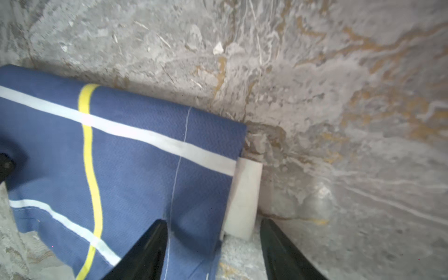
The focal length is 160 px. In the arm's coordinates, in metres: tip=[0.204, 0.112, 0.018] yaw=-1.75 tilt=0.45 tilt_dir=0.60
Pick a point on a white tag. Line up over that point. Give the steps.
White tag: at (244, 193)
Spot straight below the gripper: (218, 228)
Offset right in the picture ≈ 0.014 m
Offset up in the picture ≈ 0.021 m
Picture right, in the arm's axes = (cos(yaw), sin(yaw)) = (cos(-1.75), sin(-1.75)) = (-0.178, -0.984)
Picture up, in the arm's axes = (-sin(yaw), cos(yaw)) = (0.984, -0.178)
Move = offset right * picture right + offset up * picture up = 0.014 * (-0.178, -0.984) + 0.021 * (0.984, -0.178) = (0.018, -0.018) m
New position = tip + move = (0.204, 0.112) + (0.018, -0.018) = (0.222, 0.094) m
Length of the move = sqrt(0.018^2 + (-0.018)^2) = 0.025 m
Lined up before the move (within 0.02 m)? 0.025 >= 0.02, so no
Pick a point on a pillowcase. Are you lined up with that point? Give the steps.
Pillowcase: at (133, 170)
Spot straight below the gripper: (218, 228)
Offset right in the picture ≈ -0.058 m
Offset up in the picture ≈ 0.029 m
Picture right, in the arm's axes = (cos(yaw), sin(yaw)) = (cos(-1.75), sin(-1.75)) = (-0.178, -0.984)
Picture up, in the arm's axes = (-sin(yaw), cos(yaw)) = (0.984, -0.178)
Move = offset right * picture right + offset up * picture up = -0.058 * (-0.178, -0.984) + 0.029 * (0.984, -0.178) = (0.039, 0.052) m
New position = tip + move = (0.204, 0.112) + (0.039, 0.052) = (0.243, 0.164) m
Length of the move = sqrt(0.039^2 + 0.052^2) = 0.065 m
Lined up (within 0.02 m)? 0.065 >= 0.02, so no
